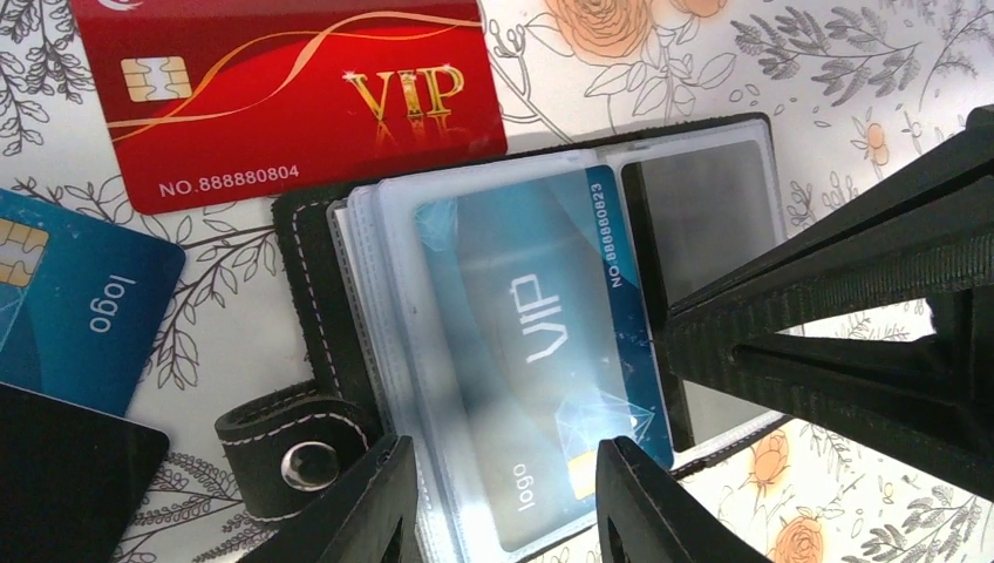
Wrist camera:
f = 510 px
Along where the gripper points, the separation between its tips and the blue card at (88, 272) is 0.016 meters.
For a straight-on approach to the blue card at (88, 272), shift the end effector 0.082 meters to the left and 0.032 meters up.
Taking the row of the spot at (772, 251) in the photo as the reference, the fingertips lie below it.
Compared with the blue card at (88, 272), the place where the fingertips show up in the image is lower.
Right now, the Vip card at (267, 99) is 0.092 meters from the gripper tips.
